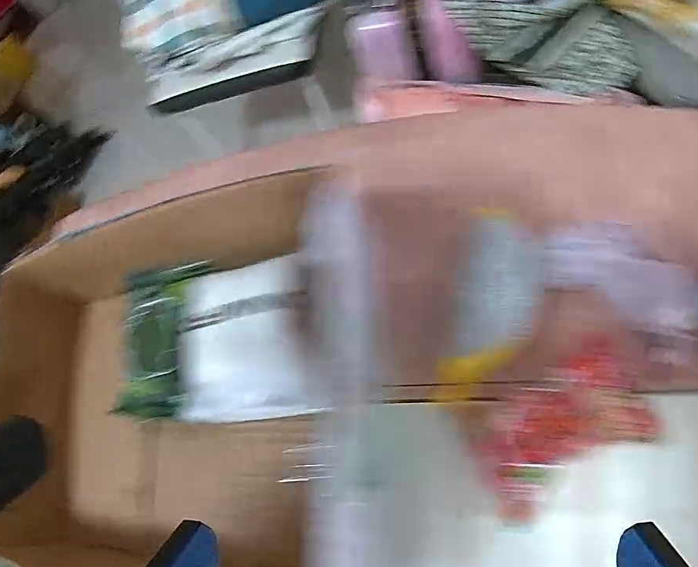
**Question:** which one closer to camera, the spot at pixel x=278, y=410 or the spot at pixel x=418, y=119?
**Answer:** spot at pixel x=278, y=410

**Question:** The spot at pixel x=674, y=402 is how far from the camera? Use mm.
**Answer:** 251

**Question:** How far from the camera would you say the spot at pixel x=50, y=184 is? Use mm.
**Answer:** 1616

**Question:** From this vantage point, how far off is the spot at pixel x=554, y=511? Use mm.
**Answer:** 253

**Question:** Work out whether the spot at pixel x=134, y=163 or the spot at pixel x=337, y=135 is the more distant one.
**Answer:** spot at pixel x=134, y=163

